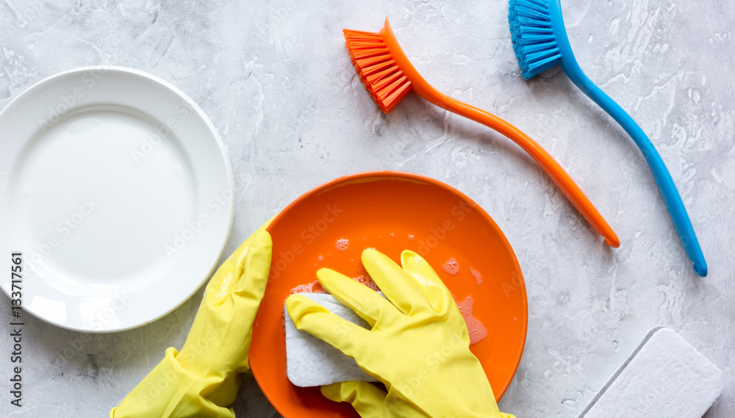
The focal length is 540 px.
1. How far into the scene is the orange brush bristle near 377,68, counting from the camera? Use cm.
Roughly 42.1 cm from the viewpoint.
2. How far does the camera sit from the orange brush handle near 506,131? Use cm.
About 42.9 cm.
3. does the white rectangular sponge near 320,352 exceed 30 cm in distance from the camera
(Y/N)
Y.
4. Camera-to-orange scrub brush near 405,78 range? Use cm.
That's 42.6 cm.
